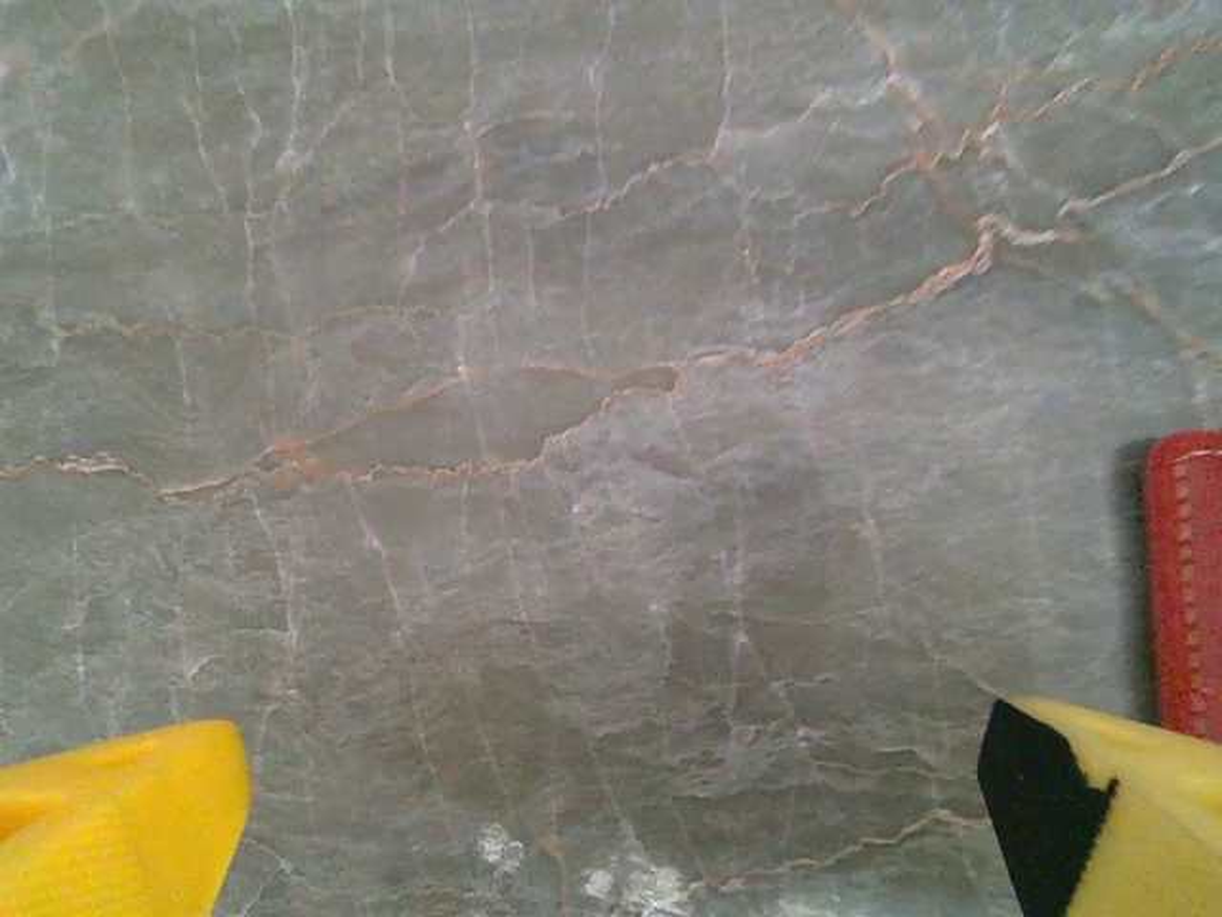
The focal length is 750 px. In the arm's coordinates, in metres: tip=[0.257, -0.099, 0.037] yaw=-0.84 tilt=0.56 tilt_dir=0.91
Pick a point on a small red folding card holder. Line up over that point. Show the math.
Small red folding card holder: pixel (1186, 463)
Spot straight below the gripper: (634, 691)
Offset right in the picture ≈ 0.082 m
Offset up in the picture ≈ 0.034 m
Picture right, in the arm's axes = (cos(yaw), sin(yaw)) = (cos(-0.84), sin(-0.84)) = (0.667, -0.745)
Picture up, in the arm's axes = (-sin(yaw), cos(yaw)) = (0.745, 0.667)
Move = offset right · picture right + offset up · picture up = 0.082 · (0.667, -0.745) + 0.034 · (0.745, 0.667) = (0.080, -0.038) m
Target = tip + move = (0.257, -0.099) + (0.080, -0.038) = (0.337, -0.137) m
Distance to move = √(0.080² + (-0.038)²) = 0.089 m
Lined up before the move (within 0.02 m)? 0.089 ≥ 0.02, so no
